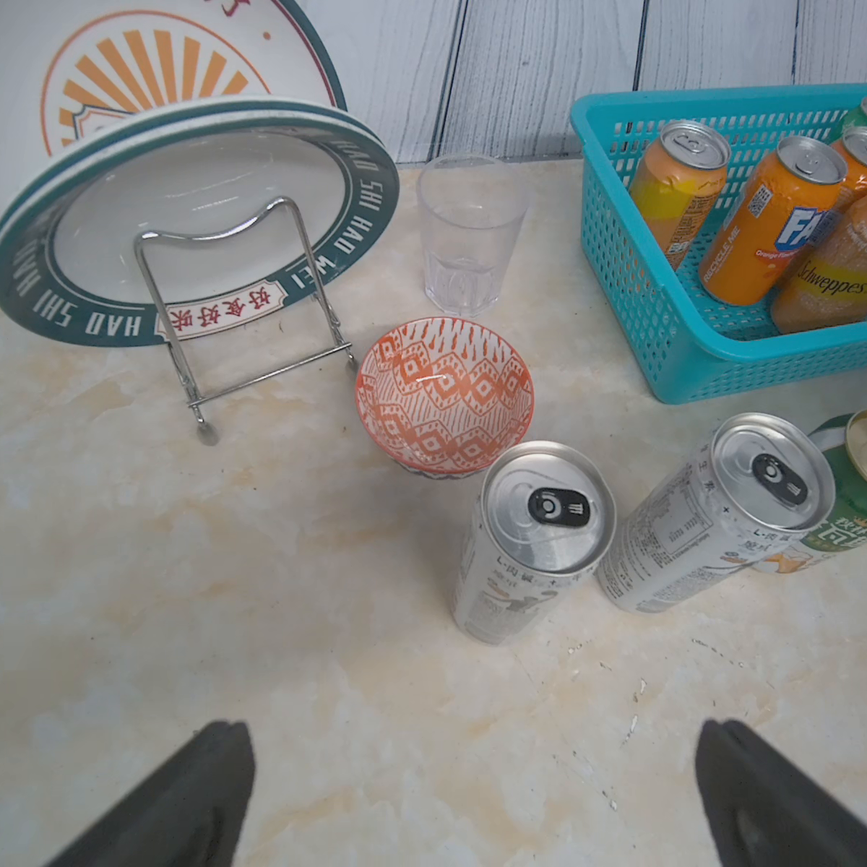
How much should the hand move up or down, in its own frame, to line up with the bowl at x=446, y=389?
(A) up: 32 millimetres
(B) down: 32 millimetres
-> B
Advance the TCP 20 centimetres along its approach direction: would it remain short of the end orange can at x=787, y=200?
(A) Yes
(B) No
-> A
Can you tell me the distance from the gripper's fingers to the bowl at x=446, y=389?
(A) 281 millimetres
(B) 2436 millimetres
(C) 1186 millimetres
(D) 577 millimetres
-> A
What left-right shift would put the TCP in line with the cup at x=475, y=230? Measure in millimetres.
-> Right: 10 millimetres
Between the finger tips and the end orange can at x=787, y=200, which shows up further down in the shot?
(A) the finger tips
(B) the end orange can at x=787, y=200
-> A
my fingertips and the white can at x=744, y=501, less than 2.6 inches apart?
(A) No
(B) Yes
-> A
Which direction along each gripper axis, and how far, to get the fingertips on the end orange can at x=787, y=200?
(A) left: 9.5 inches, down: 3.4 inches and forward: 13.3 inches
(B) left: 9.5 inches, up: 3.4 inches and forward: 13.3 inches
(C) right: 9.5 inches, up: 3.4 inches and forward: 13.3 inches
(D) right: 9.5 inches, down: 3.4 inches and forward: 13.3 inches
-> C
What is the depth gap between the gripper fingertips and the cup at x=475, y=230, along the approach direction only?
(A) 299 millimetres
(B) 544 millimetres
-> A
